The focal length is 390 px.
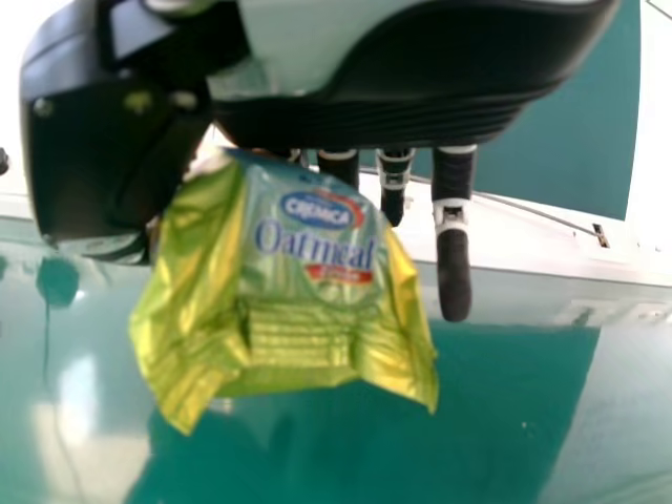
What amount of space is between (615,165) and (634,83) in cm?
16.9

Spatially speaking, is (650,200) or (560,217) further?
(650,200)

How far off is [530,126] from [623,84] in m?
0.233

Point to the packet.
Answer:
[306, 273]

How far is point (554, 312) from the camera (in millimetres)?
381

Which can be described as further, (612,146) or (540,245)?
(612,146)

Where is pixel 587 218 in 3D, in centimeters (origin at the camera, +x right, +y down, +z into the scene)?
(36.4, -5.4, 56.9)

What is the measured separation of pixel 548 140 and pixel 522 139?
0.165 ft

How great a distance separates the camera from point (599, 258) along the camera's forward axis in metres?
0.517

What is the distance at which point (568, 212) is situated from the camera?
571mm

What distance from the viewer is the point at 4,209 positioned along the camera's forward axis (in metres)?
0.385

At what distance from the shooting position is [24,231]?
1.192ft

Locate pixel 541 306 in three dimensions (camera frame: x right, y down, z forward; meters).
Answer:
(0.196, 0.057, 0.396)

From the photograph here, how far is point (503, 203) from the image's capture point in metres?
0.532

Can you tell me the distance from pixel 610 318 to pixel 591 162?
0.336 metres

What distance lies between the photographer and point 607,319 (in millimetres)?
382

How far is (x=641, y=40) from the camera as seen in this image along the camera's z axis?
0.571 metres
